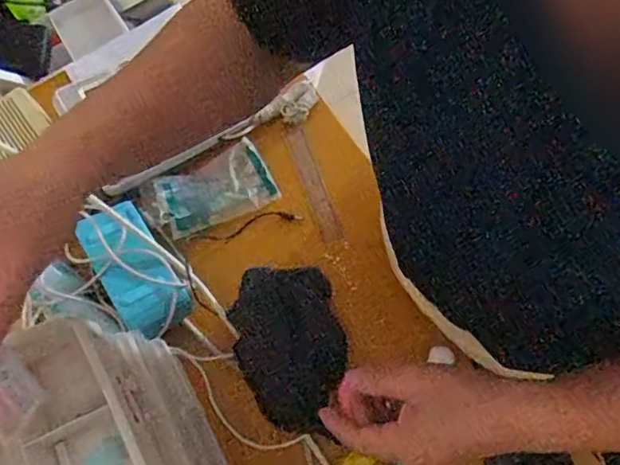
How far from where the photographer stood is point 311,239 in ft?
2.09

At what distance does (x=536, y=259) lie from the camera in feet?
1.44

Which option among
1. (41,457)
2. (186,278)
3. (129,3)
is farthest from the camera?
(129,3)

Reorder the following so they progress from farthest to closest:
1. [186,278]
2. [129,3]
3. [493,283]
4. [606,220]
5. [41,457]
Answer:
[129,3]
[186,278]
[493,283]
[606,220]
[41,457]

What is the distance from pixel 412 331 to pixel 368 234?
12.1 centimetres

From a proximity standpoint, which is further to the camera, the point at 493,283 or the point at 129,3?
the point at 129,3

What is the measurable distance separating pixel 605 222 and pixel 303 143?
35.6 cm

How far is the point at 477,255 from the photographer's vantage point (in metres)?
0.47

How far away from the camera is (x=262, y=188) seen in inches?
25.69

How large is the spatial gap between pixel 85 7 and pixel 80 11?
0.45 inches

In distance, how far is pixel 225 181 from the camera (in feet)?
2.13

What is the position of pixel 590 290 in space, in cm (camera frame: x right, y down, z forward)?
(21.0, 4.3, 41.2)

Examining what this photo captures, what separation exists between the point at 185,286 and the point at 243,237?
0.10m

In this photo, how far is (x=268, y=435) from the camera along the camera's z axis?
55.5 centimetres

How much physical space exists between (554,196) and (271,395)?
33.1 cm

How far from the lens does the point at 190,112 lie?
383mm

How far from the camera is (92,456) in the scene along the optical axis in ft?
1.22

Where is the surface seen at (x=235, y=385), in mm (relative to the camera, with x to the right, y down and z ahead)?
(-78, 160, 574)

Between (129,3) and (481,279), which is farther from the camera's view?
(129,3)

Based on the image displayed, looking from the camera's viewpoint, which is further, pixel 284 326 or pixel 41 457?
pixel 284 326

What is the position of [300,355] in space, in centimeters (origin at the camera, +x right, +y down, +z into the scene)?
(-1.0, 13.1, 58.4)

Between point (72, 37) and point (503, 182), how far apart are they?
0.73 m

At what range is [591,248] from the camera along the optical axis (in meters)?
0.41
